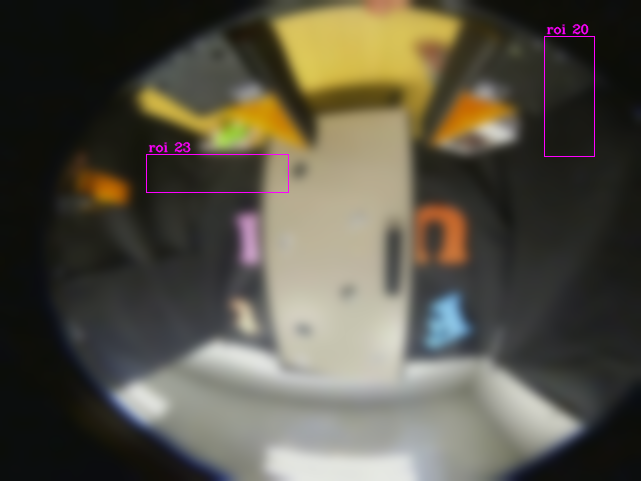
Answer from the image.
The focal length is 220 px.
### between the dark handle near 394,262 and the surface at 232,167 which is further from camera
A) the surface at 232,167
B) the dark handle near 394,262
A) the surface at 232,167

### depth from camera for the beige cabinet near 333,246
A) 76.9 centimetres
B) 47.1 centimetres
B) 47.1 centimetres

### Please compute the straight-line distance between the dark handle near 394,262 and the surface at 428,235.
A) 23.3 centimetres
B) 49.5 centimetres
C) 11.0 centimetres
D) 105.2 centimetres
B) 49.5 centimetres

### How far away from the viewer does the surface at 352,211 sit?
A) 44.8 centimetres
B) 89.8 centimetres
A) 44.8 centimetres

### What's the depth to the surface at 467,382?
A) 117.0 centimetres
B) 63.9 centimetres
A) 117.0 centimetres

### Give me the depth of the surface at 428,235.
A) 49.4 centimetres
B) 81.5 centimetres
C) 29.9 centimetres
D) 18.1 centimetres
B) 81.5 centimetres

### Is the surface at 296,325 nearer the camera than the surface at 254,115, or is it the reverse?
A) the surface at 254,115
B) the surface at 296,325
A) the surface at 254,115

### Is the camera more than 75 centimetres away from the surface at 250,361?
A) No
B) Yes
B) Yes

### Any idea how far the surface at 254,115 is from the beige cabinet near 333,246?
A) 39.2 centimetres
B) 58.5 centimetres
A) 39.2 centimetres

